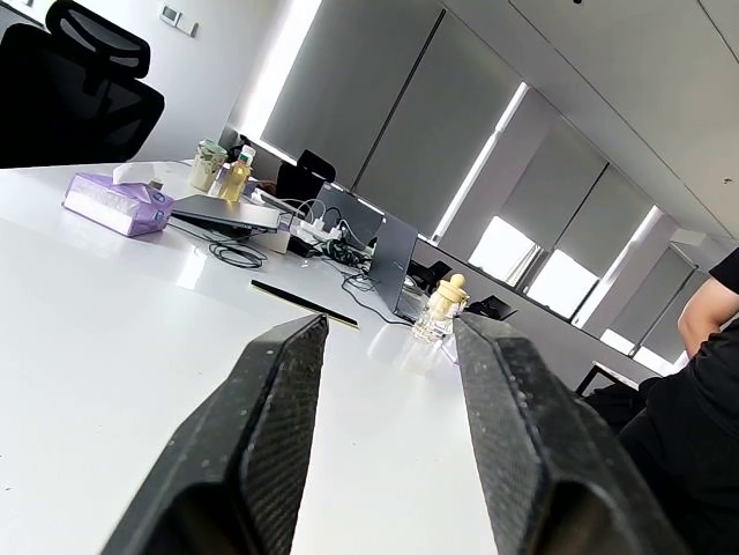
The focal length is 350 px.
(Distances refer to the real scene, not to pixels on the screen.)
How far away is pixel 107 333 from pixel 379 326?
533mm

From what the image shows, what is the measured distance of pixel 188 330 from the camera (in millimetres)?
396

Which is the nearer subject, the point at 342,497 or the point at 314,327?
the point at 314,327

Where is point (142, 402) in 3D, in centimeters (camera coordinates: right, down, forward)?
(-18.8, 8.0, 27.5)

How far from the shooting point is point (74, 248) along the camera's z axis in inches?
16.75

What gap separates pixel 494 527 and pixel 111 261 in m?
0.529

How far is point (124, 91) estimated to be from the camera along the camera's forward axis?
52.23 inches

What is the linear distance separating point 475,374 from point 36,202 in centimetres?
65.1

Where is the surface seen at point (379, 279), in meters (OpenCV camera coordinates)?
(-0.009, -0.066, 1.091)

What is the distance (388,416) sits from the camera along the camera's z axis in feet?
1.490

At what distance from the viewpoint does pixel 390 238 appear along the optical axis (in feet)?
3.465

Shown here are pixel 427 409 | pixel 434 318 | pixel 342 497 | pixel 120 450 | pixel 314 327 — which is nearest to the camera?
pixel 314 327

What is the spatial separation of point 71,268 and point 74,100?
1.349m

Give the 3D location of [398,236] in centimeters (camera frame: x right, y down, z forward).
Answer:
(4.8, -18.3, 100.0)

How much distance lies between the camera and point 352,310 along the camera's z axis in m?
0.804

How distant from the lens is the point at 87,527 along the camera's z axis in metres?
0.183

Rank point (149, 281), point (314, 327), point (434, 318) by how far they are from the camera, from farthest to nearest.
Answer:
point (434, 318) > point (149, 281) > point (314, 327)

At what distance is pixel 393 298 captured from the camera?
0.959 m

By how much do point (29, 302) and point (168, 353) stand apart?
0.385ft

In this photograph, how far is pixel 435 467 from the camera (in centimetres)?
40.8

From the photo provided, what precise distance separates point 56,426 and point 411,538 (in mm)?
272

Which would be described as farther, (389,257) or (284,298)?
(389,257)

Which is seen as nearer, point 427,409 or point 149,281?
point 149,281
